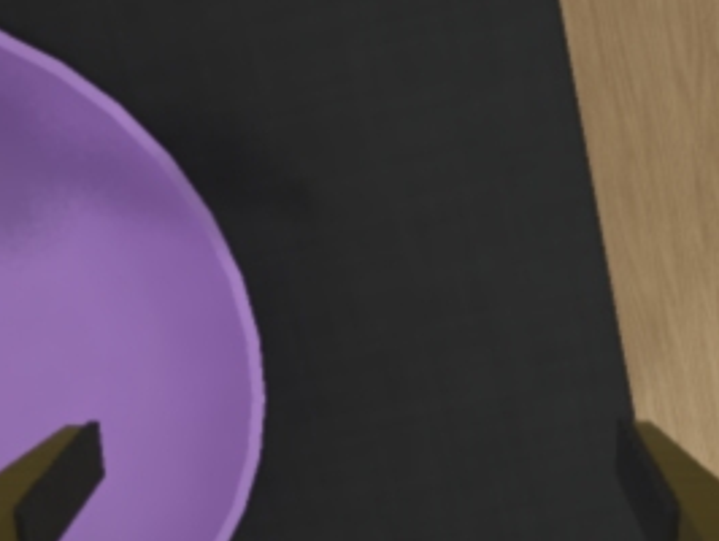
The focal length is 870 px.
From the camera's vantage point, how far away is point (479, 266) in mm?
244

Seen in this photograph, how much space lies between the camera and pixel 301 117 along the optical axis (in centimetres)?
23.8

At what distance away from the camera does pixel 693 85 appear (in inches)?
36.20

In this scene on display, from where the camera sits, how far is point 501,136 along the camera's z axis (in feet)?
0.771
